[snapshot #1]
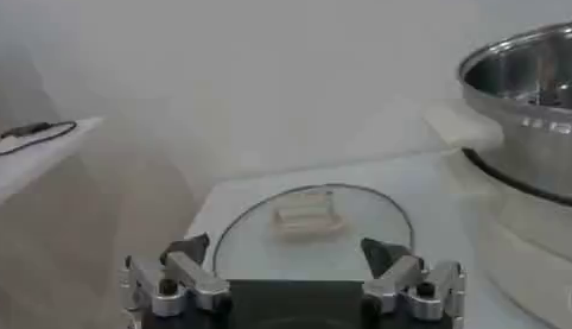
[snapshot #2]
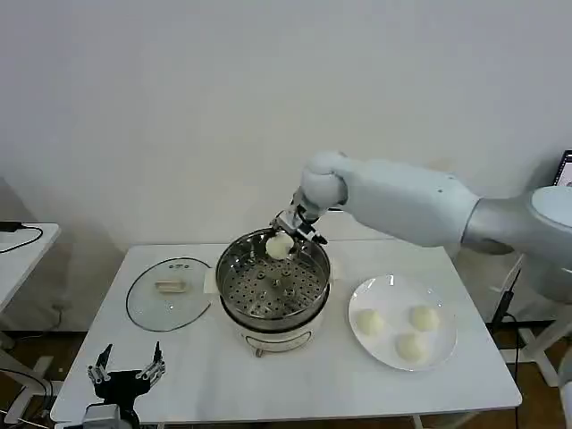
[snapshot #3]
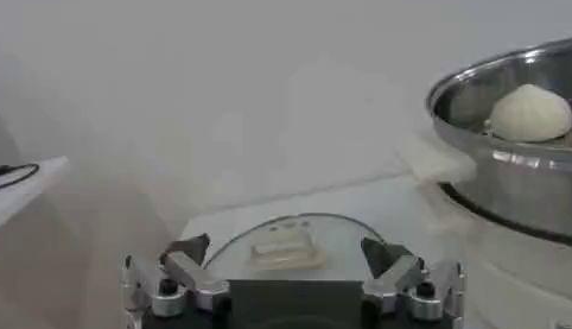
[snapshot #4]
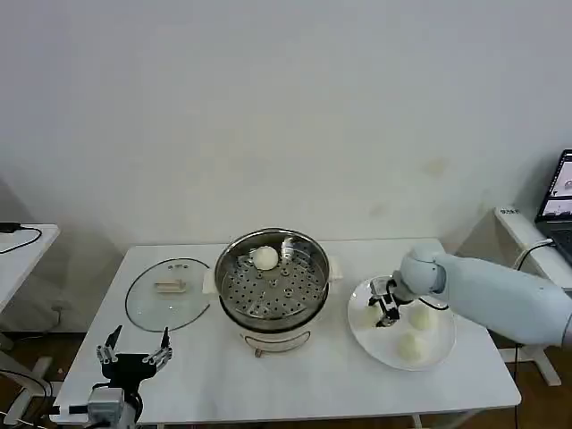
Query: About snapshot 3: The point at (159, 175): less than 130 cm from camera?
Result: yes
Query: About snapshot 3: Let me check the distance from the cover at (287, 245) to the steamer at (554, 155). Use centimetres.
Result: 36.0
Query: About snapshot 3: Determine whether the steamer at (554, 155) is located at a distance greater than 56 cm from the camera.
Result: no
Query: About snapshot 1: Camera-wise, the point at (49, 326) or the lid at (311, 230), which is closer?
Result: lid at (311, 230)
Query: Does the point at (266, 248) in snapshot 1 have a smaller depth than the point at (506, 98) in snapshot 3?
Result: no
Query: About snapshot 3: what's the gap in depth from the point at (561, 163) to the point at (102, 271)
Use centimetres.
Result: 65.2
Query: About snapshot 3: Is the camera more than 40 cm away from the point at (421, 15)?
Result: yes
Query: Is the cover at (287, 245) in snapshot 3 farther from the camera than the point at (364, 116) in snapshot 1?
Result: no
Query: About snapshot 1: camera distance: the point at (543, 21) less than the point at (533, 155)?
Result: no
